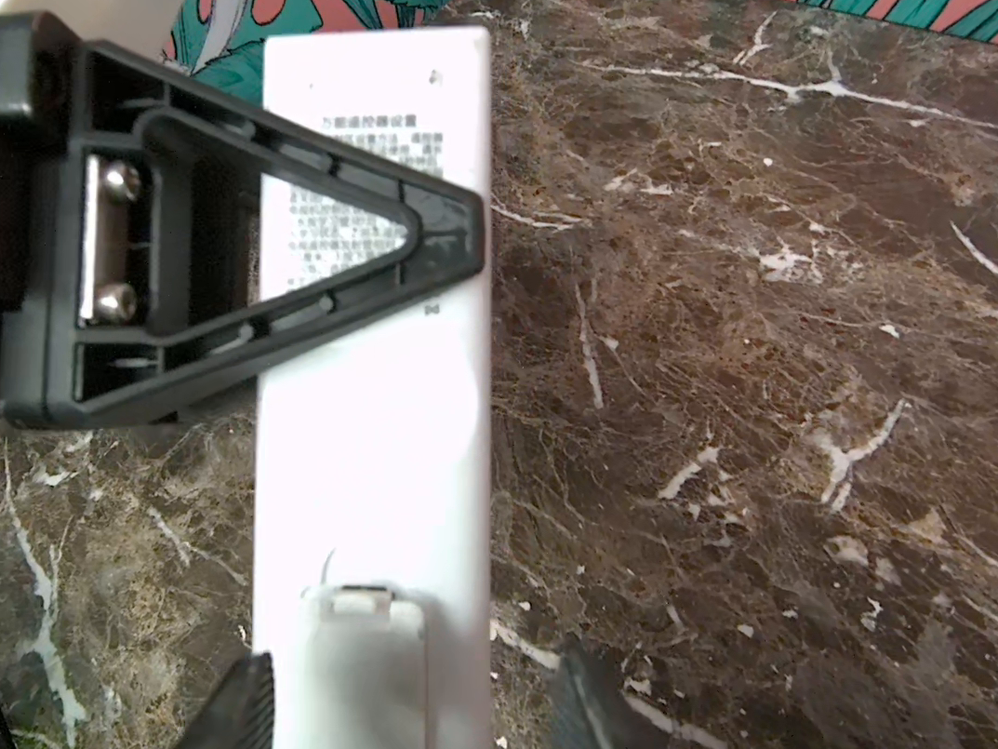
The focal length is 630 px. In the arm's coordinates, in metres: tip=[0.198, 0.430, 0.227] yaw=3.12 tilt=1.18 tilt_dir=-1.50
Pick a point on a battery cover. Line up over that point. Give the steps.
Battery cover: pixel (363, 681)
Spot straight below the gripper: (439, 727)
Offset right in the picture ≈ -0.013 m
Offset up in the picture ≈ 0.006 m
Picture right, in the arm's axes = (cos(yaw), sin(yaw)) = (cos(3.12), sin(3.12)) = (-1.000, 0.022)
Picture up, in the arm's axes = (-sin(yaw), cos(yaw)) = (-0.022, -1.000)
Move = offset right × picture right + offset up × picture up = -0.013 × (-1.000, 0.022) + 0.006 × (-0.022, -1.000) = (0.013, -0.006) m
Target = tip + move = (0.198, 0.430) + (0.013, -0.006) = (0.211, 0.424) m
Length of the move = √(0.013² + (-0.006)²) = 0.014 m
Lined up to begin with (within 0.02 m)? 0.014 < 0.02, so yes
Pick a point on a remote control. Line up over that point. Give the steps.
Remote control: pixel (372, 448)
Spot straight below the gripper: (439, 727)
Offset right in the picture ≈ -0.007 m
Offset up in the picture ≈ 0.041 m
Picture right, in the arm's axes = (cos(yaw), sin(yaw)) = (cos(3.12), sin(3.12)) = (-1.000, 0.022)
Picture up, in the arm's axes = (-sin(yaw), cos(yaw)) = (-0.022, -1.000)
Move = offset right × picture right + offset up × picture up = -0.007 × (-1.000, 0.022) + 0.041 × (-0.022, -1.000) = (0.006, -0.041) m
Target = tip + move = (0.198, 0.430) + (0.006, -0.041) = (0.204, 0.389) m
Length of the move = √(0.006² + (-0.041)²) = 0.041 m
Lined up to begin with (within 0.02 m)? 0.041 ≥ 0.02, so no
